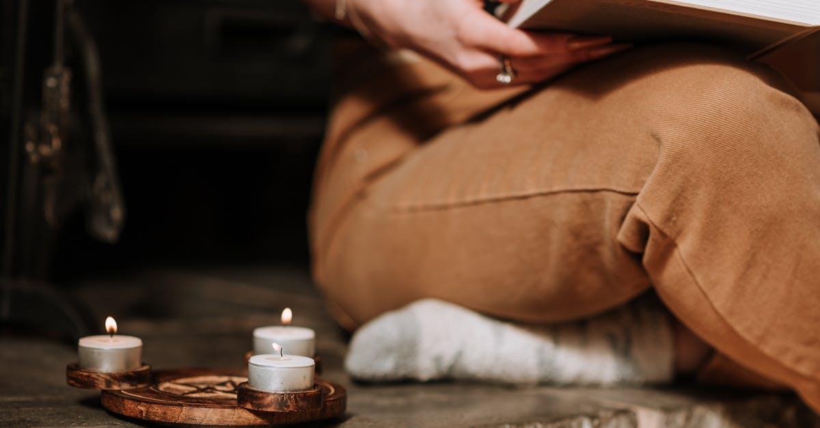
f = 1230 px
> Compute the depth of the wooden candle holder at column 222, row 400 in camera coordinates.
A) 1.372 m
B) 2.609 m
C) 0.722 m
C) 0.722 m
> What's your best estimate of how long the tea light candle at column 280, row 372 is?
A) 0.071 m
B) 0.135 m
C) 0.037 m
C) 0.037 m
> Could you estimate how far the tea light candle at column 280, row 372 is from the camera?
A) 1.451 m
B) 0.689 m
B) 0.689 m
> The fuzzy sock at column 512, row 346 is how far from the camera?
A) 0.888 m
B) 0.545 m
A) 0.888 m
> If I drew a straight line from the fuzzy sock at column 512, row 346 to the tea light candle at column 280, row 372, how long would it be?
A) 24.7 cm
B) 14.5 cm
A) 24.7 cm
